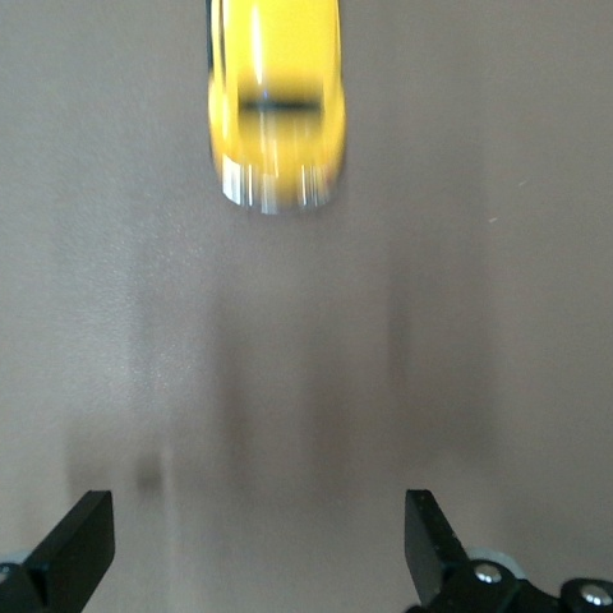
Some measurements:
In which direction and by how much should the end effector translate sideways to align with the yellow beetle car at <277, 115> (millimetres)? Roughly is fine.

right 6 millimetres

wrist cam says up or down from the gripper axis for the yellow beetle car at <277, 115>?

up

